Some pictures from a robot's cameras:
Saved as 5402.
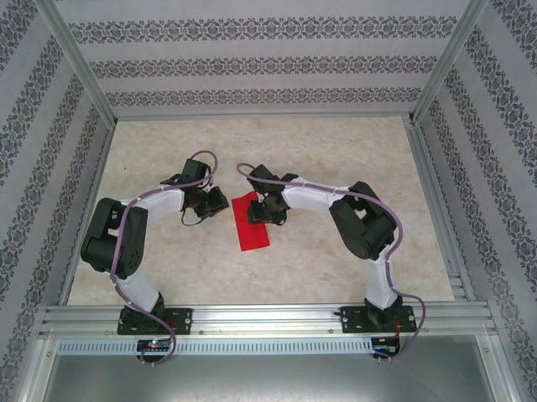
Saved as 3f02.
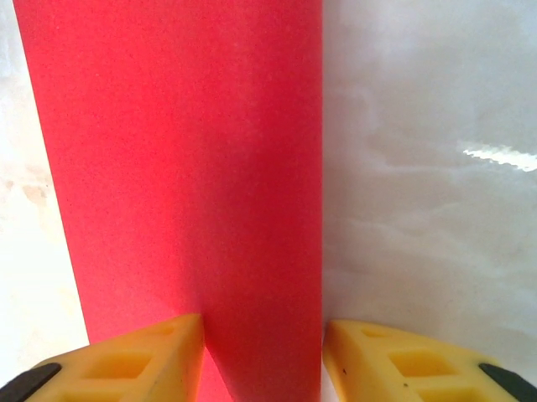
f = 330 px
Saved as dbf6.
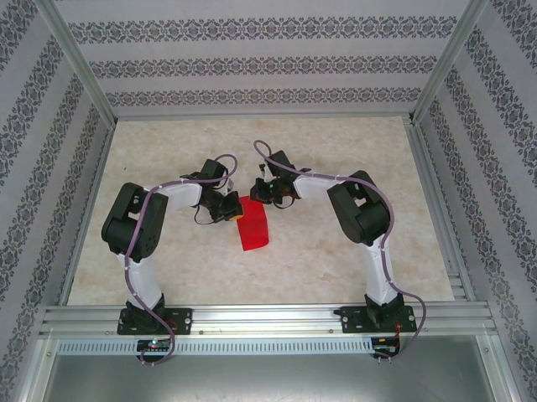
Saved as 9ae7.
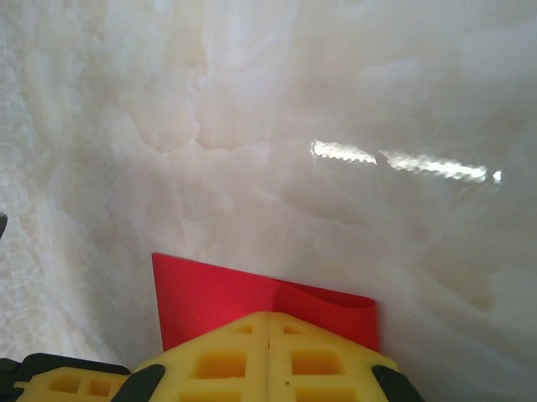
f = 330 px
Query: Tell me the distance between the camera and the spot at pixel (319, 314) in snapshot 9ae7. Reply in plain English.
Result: The spot at pixel (319, 314) in snapshot 9ae7 sits about 8.2 centimetres away.
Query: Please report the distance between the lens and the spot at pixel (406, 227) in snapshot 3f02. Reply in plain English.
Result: It's about 7.4 centimetres away.
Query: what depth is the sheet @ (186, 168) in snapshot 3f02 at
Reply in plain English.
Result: Estimated at 8.2 centimetres.
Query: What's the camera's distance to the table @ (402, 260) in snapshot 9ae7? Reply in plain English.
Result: Maybe 6.8 centimetres.
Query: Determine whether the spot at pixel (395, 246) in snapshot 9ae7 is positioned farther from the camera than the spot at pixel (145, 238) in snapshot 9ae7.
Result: no
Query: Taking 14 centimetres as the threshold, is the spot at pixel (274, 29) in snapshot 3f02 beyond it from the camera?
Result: no
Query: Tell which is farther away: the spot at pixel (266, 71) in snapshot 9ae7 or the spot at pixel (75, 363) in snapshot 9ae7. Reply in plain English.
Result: I think the spot at pixel (75, 363) in snapshot 9ae7.
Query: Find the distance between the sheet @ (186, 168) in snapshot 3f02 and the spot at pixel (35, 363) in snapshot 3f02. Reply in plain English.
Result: The distance is about 11.9 centimetres.
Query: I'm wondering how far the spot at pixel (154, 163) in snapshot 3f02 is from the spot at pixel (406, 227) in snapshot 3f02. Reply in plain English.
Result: 6.4 centimetres
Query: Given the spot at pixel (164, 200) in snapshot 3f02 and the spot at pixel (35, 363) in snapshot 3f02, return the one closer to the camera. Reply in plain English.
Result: The spot at pixel (164, 200) in snapshot 3f02 is nearer.
